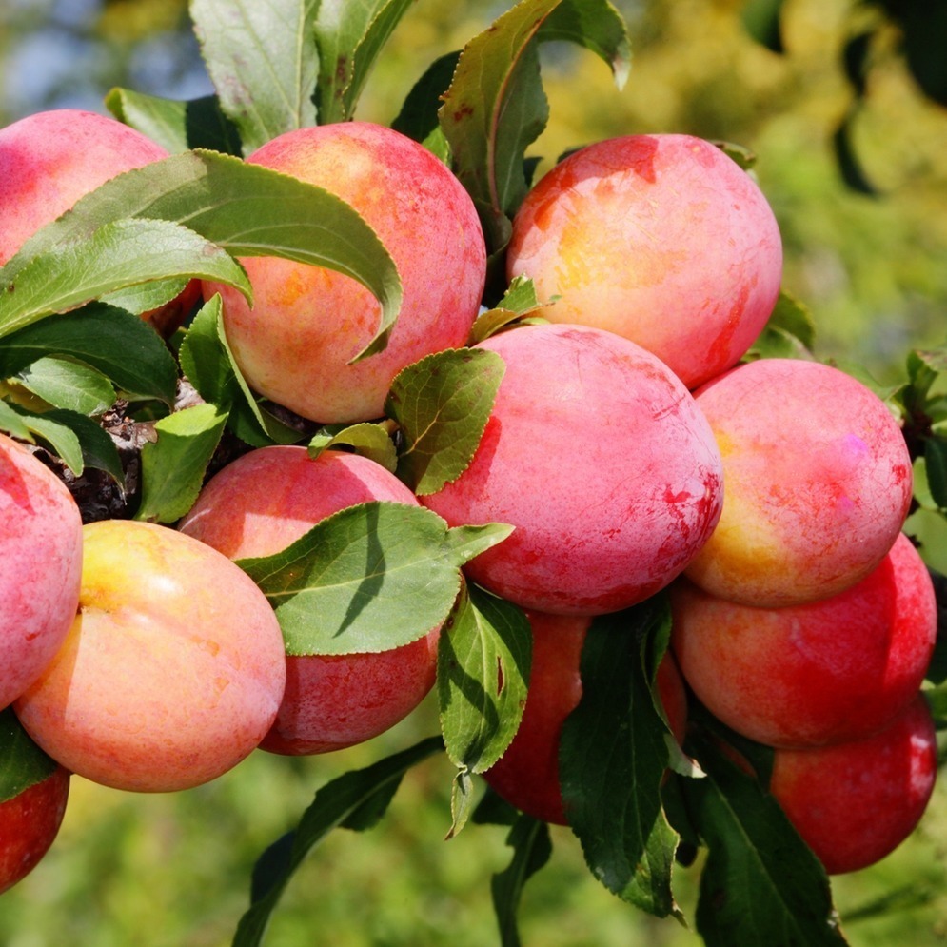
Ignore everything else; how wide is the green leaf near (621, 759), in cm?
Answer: 1.8 cm
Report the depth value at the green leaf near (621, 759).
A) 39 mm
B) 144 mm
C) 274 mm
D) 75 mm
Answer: C
